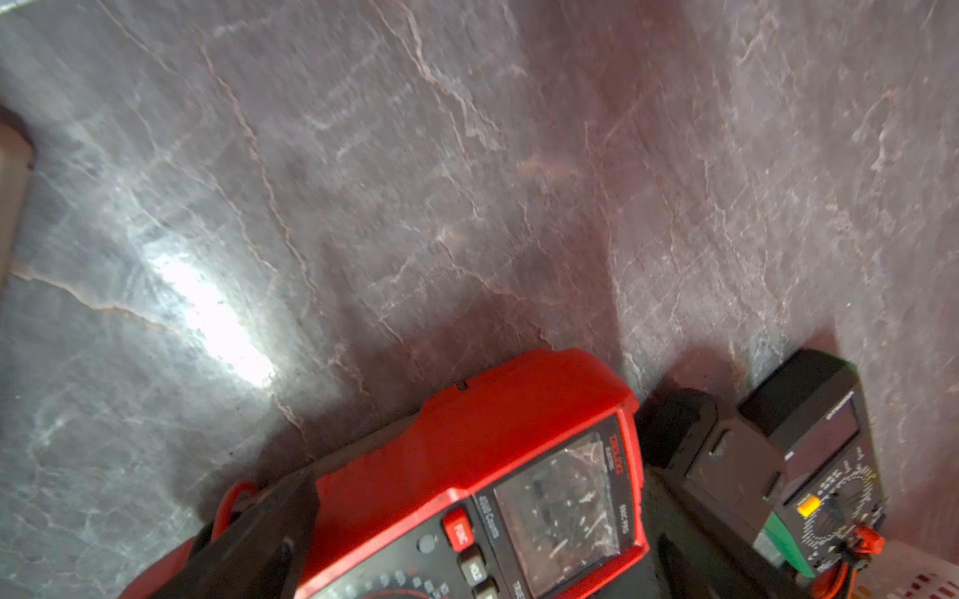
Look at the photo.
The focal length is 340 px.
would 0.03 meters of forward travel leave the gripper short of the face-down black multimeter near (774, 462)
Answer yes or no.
Yes

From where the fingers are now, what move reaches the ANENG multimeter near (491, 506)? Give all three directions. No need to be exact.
Right 0.00 meters, down 0.01 meters and forward 0.00 meters

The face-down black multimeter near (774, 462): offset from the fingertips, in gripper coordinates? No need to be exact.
Right 0.14 meters, down 0.05 meters and forward 0.04 meters

